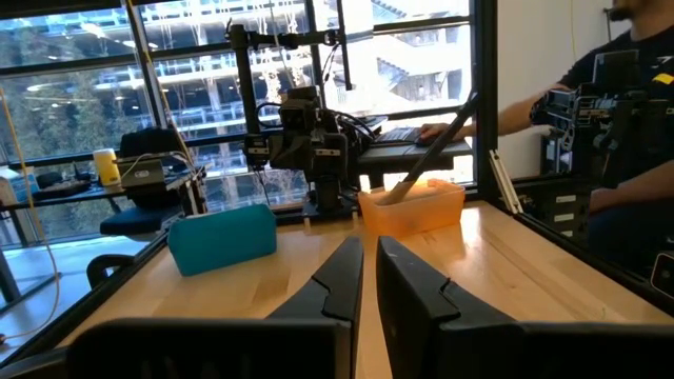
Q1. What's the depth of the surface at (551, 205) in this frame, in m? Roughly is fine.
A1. about 0.78 m

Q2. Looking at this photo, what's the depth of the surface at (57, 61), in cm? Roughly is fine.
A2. about 291 cm

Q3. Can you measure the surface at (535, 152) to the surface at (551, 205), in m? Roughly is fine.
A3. about 2.90 m

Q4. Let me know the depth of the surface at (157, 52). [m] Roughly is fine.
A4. about 2.98 m

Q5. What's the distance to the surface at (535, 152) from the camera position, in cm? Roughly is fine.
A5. about 329 cm

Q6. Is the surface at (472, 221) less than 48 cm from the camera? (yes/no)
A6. no

